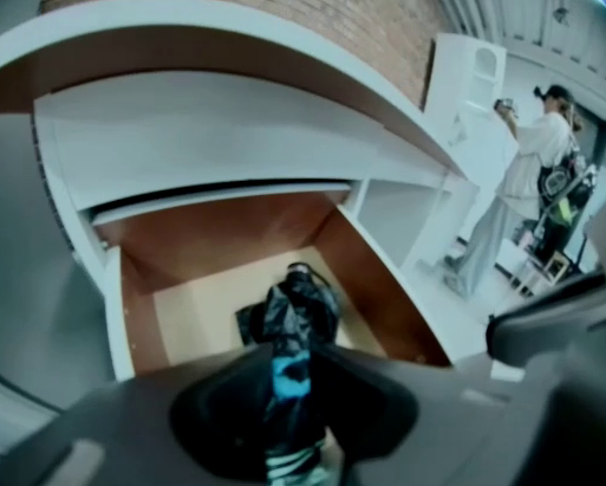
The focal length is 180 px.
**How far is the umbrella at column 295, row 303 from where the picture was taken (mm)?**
Around 185 millimeters

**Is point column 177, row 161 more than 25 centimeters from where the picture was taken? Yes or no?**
No

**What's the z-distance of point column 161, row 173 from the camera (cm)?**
Around 9.7 centimeters

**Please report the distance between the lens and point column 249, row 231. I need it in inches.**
Around 8.0 inches

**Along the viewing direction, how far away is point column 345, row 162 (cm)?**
Around 19.8 centimeters

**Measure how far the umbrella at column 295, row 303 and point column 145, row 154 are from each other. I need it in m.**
Around 0.184 meters

